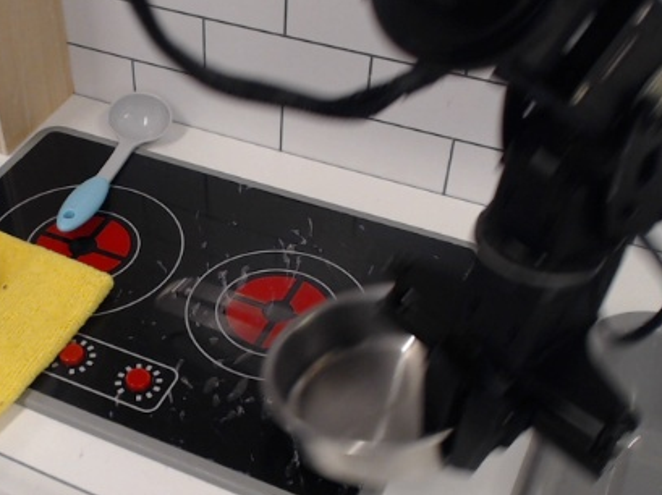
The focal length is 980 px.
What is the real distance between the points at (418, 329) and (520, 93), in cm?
11.2
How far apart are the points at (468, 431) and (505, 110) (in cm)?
12.6
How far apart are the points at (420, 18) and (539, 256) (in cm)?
12.4
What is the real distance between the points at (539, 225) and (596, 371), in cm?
6.8
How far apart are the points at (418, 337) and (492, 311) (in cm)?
5.1
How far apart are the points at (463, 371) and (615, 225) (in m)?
0.091
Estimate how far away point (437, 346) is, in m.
0.361
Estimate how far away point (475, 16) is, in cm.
19.0
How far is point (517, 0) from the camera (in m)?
0.188
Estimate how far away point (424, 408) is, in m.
0.381
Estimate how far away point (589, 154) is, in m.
0.288
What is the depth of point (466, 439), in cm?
36.9
